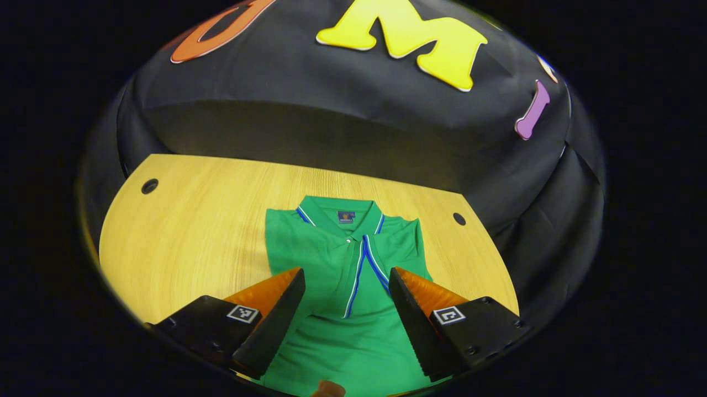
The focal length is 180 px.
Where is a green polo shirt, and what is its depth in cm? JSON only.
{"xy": [334, 237], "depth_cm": 30.0}
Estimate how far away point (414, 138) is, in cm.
33.5
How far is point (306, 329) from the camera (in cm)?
18.0
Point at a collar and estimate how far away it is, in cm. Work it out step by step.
Pixel: (312, 204)
Opposite edges: (304, 216), (381, 222)
Span in the image = sqrt((381 - 304)^2 + (222 - 216)^2) = 77 px
True span ≈ 14.9 cm
Distance from the camera = focal length * true span / span in the image = 180 * 14.9 / 77 = 34.8 cm
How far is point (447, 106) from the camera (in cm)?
26.1
